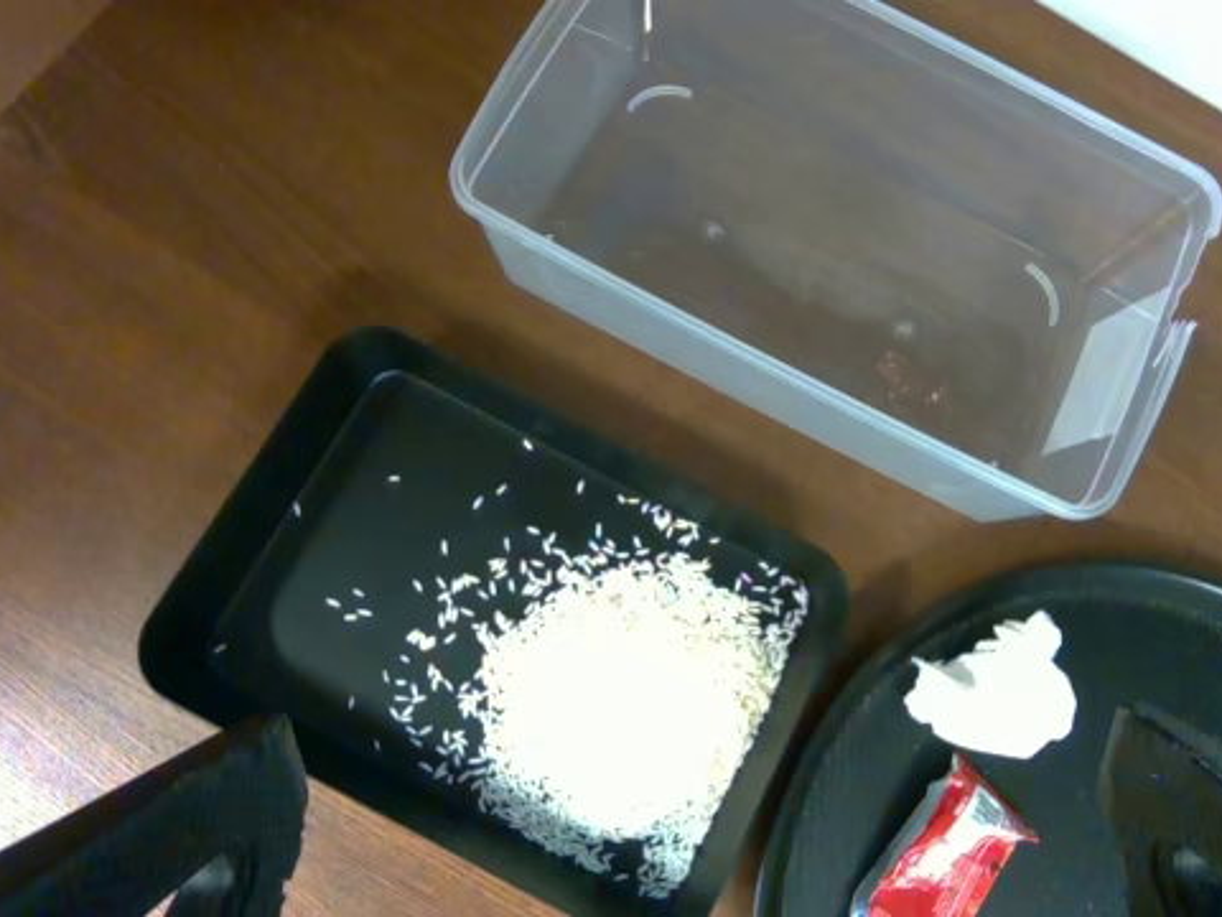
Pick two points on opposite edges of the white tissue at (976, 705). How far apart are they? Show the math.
True size ≈ 6.4 cm
Opposite edges: (930, 725), (1060, 672)
Size in the image = sqrt((1060 - 930)^2 + (725 - 672)^2) = 140 px
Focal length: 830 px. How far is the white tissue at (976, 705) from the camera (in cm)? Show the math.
Distance from the camera = focal length * true size / size in the image = 830 * 6.4 / 140 = 37.9 cm
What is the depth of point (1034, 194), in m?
0.45
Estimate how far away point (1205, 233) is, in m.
0.37
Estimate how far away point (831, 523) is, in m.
0.43
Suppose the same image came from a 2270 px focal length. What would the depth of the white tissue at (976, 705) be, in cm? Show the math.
Distance from the camera = focal length * true size / size in the image = 2270 * 6.4 / 140 = 103.8 cm
